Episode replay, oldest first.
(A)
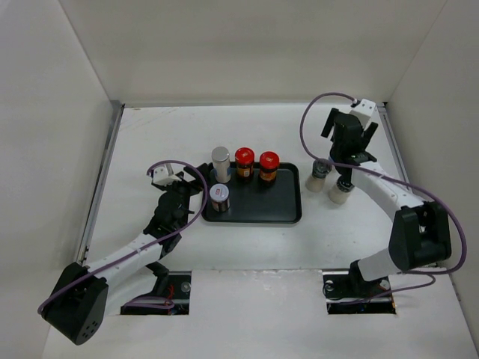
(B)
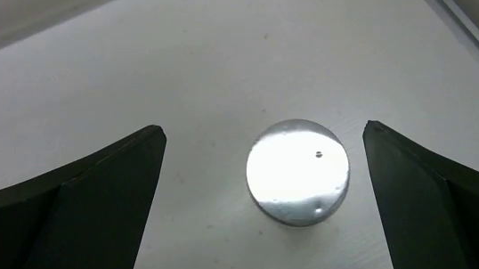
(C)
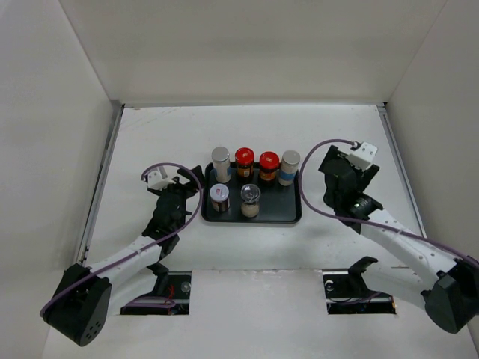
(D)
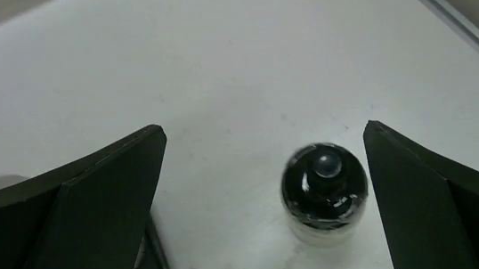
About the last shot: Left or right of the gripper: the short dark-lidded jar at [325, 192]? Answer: right
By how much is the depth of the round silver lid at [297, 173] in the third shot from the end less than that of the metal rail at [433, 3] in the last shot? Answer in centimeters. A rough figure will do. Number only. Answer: 26
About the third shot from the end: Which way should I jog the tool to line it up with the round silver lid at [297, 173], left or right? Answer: right
